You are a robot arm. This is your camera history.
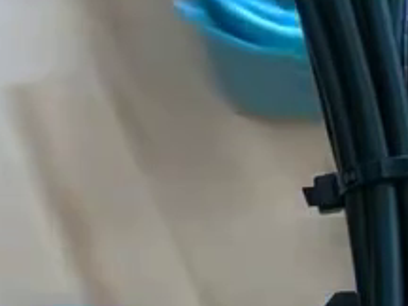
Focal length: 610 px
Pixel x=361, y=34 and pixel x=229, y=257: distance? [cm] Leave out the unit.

18.1

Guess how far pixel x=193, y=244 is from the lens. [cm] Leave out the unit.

27.9

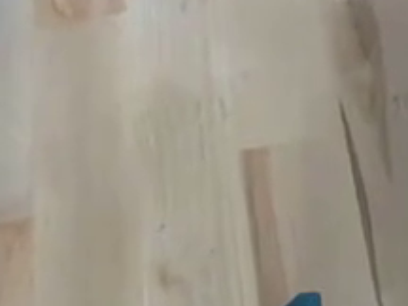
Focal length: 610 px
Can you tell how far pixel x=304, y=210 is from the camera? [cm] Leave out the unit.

23.7

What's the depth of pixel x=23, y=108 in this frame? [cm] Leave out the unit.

29.3

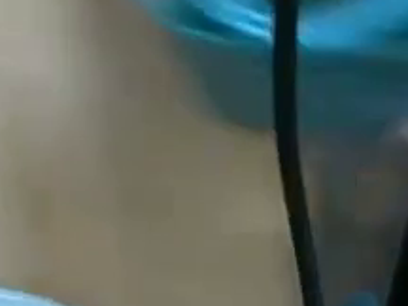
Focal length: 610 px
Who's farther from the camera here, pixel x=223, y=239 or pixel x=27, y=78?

pixel x=27, y=78

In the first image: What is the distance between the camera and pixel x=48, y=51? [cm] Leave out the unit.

32.0

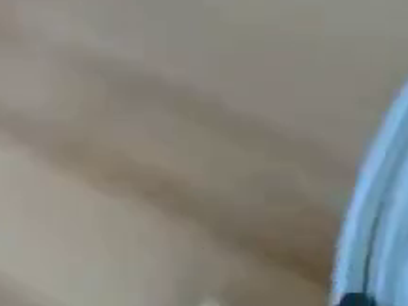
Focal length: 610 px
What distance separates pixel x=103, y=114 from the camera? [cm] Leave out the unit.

13.7

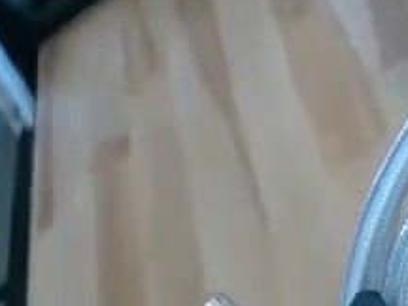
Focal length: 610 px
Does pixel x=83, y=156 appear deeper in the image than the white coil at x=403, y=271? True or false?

true

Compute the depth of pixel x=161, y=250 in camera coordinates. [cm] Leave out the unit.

39.1

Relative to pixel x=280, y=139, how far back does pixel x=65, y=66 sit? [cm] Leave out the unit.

22.3

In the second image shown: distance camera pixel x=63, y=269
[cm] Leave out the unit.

25.5

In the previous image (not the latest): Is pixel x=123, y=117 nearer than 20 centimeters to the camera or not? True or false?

true

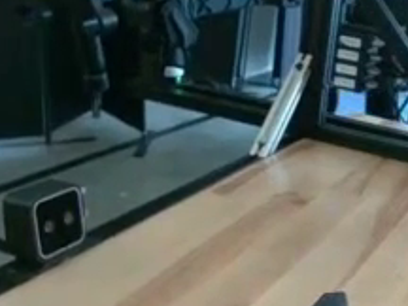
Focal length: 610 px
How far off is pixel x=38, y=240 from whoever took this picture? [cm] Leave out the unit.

44.9

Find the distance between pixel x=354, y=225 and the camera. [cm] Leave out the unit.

55.2

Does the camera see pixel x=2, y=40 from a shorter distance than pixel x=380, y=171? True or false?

false

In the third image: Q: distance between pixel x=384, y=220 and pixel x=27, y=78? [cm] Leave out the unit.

17.9

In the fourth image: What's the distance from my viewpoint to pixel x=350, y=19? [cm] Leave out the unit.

11.2

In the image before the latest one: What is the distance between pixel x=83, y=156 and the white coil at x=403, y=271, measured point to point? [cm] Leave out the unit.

42.5

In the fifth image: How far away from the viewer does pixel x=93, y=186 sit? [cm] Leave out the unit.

47.4

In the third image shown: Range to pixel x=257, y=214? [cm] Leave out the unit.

27.4

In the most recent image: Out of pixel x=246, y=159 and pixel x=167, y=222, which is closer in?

pixel x=167, y=222

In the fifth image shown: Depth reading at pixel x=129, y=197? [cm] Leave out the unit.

44.1

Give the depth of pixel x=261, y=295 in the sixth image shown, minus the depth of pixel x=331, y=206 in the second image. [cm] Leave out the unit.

19.6

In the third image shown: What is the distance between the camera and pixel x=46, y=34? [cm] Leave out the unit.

32.9

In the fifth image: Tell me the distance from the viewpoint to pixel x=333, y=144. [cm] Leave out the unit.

35.2

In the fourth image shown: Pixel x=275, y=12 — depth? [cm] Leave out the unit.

11.9

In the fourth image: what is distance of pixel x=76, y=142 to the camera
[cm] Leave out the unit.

14.1

